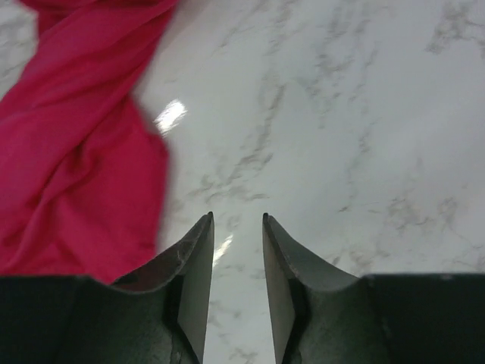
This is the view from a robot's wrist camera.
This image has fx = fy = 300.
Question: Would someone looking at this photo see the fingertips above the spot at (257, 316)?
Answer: yes

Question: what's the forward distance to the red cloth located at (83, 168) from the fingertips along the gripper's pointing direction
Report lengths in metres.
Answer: 0.114

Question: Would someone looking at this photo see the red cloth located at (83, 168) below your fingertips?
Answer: no

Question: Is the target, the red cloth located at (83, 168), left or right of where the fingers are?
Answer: left

